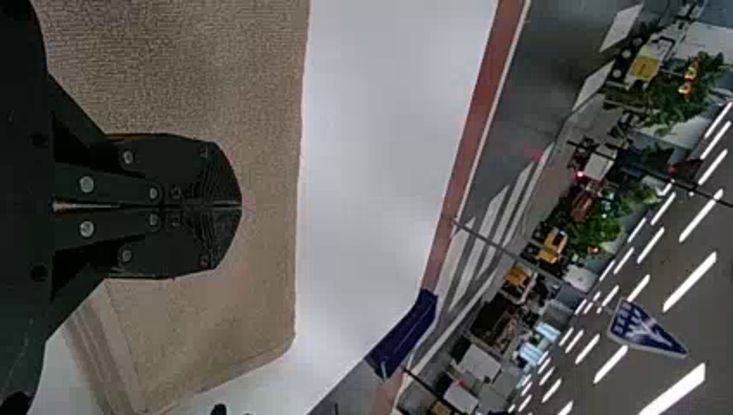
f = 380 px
Find the distance between the point at <332, 344> and the camera. Answer in millimeters. Format: JSON
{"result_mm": 616}
Depth-wise, which is further back, the point at <386, 213> or the point at <472, 18>? Format: JSON
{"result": "point at <386, 213>"}
Which would the camera see as farther away: the point at <206, 94> or the point at <339, 144>? Format: JSON
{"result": "point at <339, 144>"}
